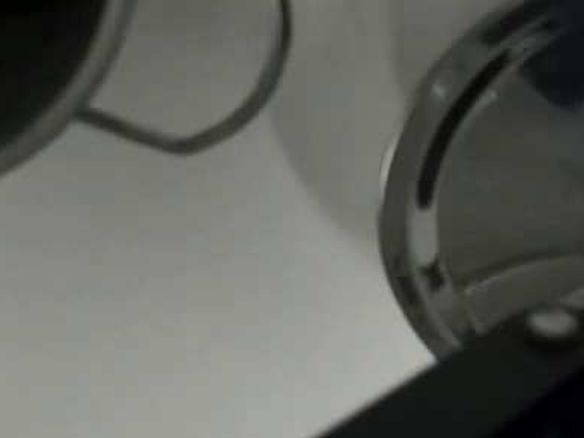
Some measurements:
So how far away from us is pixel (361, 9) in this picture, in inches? Approximately 8.2 in.
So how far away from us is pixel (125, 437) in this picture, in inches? Approximately 11.5 in.
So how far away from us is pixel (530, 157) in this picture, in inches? Approximately 7.3 in.
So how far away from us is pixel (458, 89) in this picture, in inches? Approximately 7.1 in.
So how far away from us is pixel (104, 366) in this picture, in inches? Approximately 10.9 in.
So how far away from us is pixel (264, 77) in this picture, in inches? Approximately 8.7 in.
